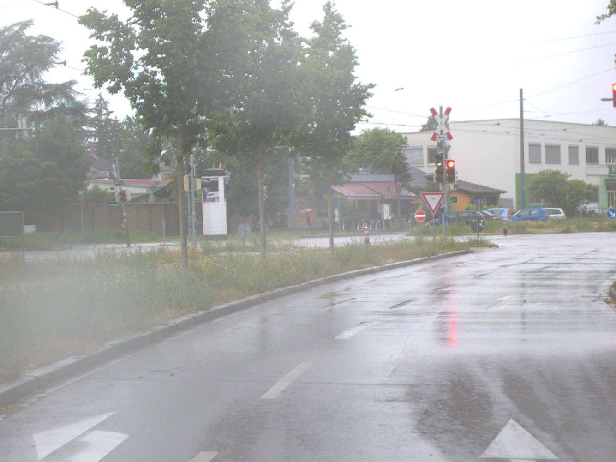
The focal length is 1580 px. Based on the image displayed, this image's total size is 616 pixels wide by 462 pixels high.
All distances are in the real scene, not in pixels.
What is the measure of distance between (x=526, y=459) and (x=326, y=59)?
1193 inches

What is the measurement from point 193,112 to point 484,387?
1335 cm

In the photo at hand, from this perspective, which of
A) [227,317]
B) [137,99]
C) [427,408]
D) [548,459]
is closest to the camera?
[548,459]

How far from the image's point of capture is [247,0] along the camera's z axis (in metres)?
26.8

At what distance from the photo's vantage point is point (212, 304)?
22.9m

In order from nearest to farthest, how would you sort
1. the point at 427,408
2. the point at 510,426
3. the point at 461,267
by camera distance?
the point at 510,426 < the point at 427,408 < the point at 461,267

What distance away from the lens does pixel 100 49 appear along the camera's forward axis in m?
26.1

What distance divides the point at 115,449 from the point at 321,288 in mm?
21125

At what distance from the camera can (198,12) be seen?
26.7 metres

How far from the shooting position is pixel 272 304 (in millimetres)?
26095

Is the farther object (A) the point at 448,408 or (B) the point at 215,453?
(A) the point at 448,408

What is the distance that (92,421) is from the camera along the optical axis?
11.7 meters

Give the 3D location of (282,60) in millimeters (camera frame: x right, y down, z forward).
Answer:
(-532, -3478, 32433)

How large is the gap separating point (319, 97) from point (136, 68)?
283 inches

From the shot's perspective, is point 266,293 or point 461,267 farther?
point 461,267

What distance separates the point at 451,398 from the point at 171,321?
7607mm

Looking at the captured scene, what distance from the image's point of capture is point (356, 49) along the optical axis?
1565 inches

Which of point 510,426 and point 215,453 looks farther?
point 510,426

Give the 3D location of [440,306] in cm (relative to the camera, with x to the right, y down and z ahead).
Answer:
(447, 252, 5324)

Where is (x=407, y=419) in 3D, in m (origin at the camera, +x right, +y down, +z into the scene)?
(0.76, 1.43, 12.14)

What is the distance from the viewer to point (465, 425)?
38.8 feet

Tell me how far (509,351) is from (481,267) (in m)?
35.7

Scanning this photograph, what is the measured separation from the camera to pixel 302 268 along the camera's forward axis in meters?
34.0
